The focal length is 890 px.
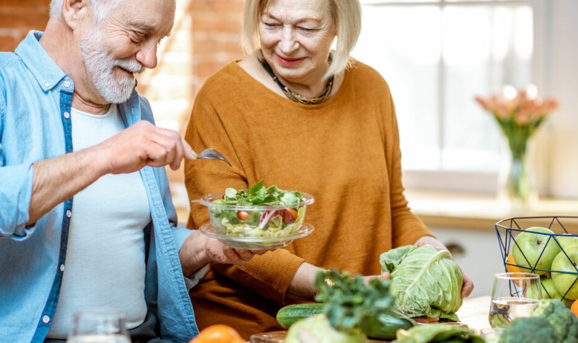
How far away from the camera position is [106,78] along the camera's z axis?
1.98 metres

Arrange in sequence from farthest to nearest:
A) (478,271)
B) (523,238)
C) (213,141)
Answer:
1. (478,271)
2. (213,141)
3. (523,238)

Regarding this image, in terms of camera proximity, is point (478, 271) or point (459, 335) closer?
point (459, 335)

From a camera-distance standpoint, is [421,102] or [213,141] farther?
[421,102]

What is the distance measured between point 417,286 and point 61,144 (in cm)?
83

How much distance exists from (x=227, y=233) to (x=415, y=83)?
2380mm

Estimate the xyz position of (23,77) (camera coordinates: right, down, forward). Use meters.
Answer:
(-0.58, -0.21, 1.95)

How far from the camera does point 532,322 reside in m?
1.50

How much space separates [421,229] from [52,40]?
1130 mm

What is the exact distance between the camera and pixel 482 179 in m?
3.87

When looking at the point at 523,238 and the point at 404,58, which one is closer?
the point at 523,238

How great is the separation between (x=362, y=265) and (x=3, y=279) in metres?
0.99

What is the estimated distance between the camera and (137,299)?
2.07 meters

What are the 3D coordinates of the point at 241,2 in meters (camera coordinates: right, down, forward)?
(-0.21, -0.76, 4.06)

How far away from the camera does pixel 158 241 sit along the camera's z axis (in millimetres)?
2101

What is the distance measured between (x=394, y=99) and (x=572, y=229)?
1.14 metres

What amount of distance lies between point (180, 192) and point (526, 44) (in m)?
1.58

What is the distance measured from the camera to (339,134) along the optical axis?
8.07 ft

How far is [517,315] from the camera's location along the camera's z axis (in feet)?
5.56

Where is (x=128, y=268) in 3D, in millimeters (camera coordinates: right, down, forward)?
(-367, 221, 2028)

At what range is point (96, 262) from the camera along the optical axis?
197 cm

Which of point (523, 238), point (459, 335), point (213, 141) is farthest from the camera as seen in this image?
point (213, 141)

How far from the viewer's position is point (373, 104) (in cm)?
257
